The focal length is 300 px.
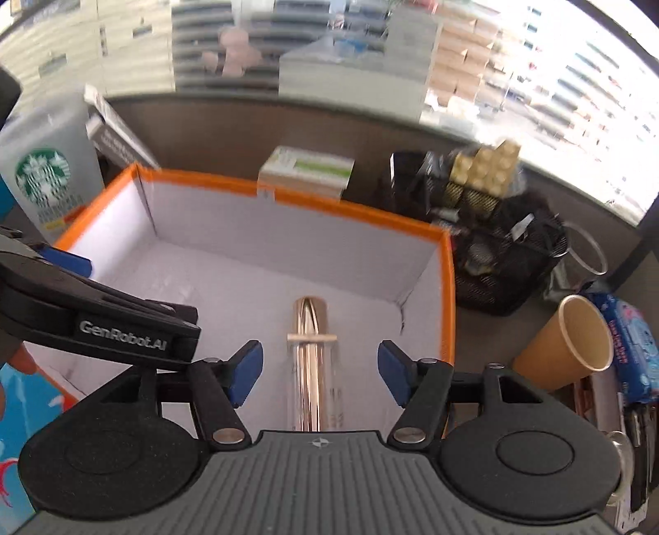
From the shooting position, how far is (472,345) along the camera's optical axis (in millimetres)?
278

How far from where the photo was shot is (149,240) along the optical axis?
310mm

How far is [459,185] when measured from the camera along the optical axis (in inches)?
10.93

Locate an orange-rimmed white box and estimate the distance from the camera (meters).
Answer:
[288,198], 0.232 meters

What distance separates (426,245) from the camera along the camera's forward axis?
0.229m

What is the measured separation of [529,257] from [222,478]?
0.295 m

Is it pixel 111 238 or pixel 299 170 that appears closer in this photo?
pixel 111 238

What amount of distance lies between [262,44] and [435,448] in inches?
13.84

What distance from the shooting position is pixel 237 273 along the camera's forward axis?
12.00 inches

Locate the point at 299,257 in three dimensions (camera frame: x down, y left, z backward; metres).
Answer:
(-0.014, 0.017, -0.281)

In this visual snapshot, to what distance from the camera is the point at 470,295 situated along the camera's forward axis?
298 millimetres

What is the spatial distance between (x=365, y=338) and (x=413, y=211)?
120 millimetres

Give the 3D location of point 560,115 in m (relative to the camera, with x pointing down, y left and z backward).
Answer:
(-0.169, -0.259, -0.218)

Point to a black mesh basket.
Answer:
[507,247]

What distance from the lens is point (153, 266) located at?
11.81 inches

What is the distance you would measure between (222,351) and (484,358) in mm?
251

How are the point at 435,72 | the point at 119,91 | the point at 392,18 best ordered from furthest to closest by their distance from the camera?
1. the point at 119,91
2. the point at 435,72
3. the point at 392,18

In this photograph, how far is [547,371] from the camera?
0.675ft

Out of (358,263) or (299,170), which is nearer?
(358,263)

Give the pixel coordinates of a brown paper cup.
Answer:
(573, 342)
